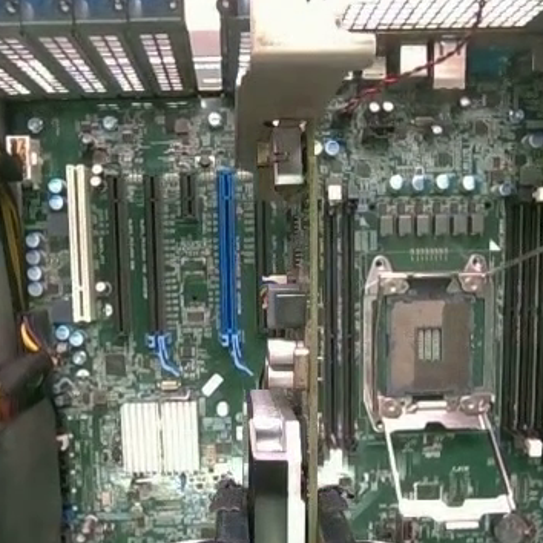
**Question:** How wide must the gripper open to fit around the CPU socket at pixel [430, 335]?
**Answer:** 0.077 m

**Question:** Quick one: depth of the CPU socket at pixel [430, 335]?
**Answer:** 0.353 m

